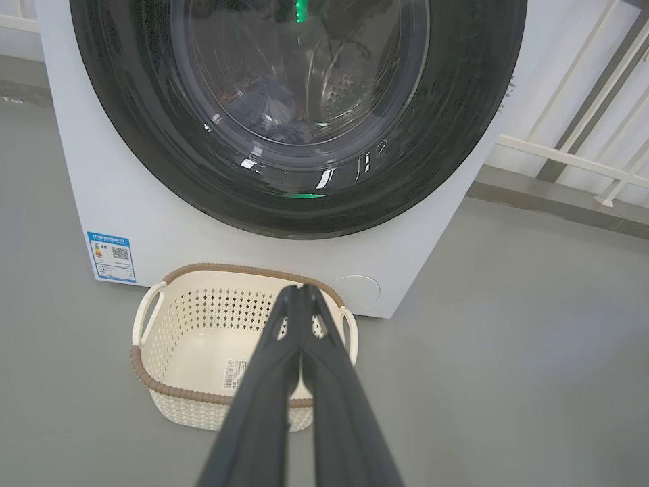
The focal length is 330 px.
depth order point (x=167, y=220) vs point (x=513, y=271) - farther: point (x=513, y=271)
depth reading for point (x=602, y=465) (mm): 545
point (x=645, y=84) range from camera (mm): 1187
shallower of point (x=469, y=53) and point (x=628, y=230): point (x=469, y=53)
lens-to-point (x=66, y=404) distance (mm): 429
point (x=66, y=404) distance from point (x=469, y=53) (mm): 659
